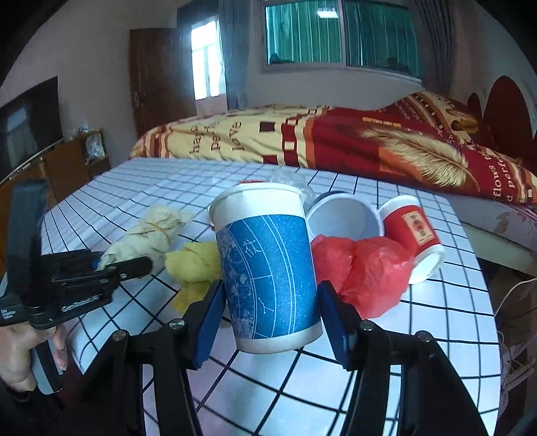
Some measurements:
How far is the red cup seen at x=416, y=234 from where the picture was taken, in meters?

Around 0.167 m.

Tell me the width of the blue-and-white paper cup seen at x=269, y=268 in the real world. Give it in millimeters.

Around 48 mm.

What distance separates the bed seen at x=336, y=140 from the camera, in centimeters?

Around 44.3 cm.

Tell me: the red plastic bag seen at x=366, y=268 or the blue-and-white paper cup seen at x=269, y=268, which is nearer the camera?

The blue-and-white paper cup.

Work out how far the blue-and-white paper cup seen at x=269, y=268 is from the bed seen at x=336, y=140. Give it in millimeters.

Around 449 mm.

